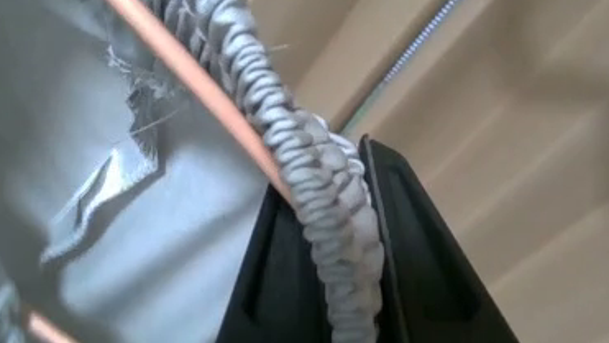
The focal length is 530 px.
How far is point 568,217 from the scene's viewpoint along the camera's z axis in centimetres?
59.3

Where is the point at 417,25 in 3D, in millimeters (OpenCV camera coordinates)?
(130, -166, 610)

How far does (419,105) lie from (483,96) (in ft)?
0.261

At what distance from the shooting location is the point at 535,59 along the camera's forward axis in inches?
21.81

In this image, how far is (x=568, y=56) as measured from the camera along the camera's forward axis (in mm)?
535

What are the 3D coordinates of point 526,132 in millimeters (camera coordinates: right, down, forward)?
(245, -43, 587)

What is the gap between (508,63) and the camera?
57.1 cm

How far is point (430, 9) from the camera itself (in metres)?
0.592

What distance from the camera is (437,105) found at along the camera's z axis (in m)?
0.638

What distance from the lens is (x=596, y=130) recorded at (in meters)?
0.543

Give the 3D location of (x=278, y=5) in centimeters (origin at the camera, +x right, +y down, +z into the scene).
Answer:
(-3.5, -22.1, 71.5)

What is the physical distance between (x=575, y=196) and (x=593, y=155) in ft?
0.171

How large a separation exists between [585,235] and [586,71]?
185 millimetres

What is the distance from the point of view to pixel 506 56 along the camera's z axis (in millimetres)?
570

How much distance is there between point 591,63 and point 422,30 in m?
0.180

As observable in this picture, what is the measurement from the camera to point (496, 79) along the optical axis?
58.4 cm

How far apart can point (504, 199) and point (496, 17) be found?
210 millimetres

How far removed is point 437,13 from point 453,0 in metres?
0.023
